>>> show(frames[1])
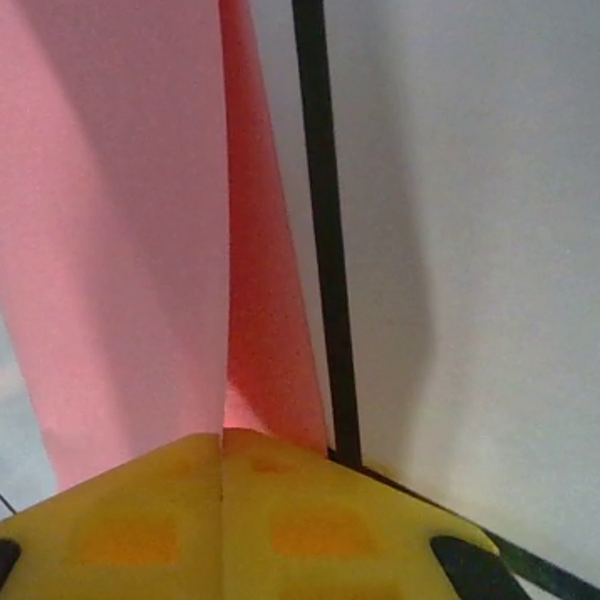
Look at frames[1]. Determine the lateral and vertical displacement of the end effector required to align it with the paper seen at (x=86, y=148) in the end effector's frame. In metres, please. 0.021 m left and 0.037 m up to line up with the paper seen at (x=86, y=148).
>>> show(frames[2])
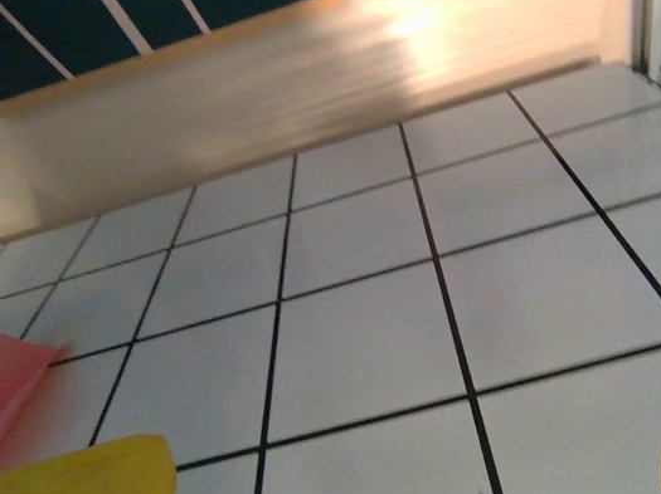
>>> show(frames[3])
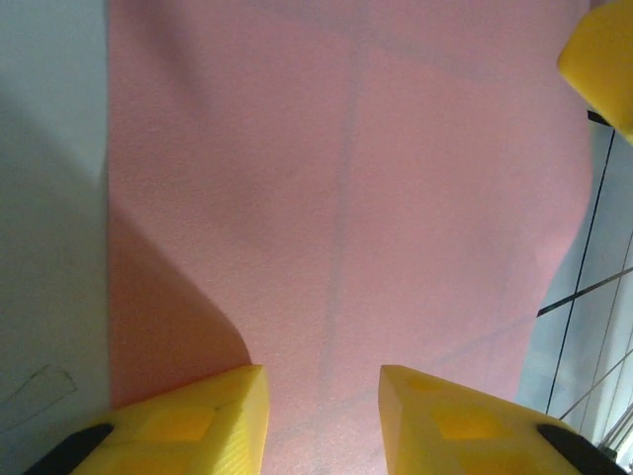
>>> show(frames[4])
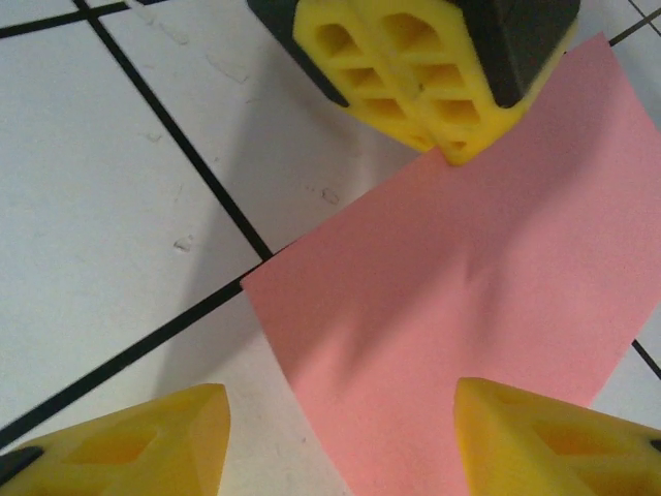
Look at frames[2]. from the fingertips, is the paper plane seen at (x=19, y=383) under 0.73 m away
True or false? true
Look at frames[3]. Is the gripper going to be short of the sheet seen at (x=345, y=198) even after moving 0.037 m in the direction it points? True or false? false
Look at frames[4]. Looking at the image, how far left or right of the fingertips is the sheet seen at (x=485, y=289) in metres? That's 0.047 m right.
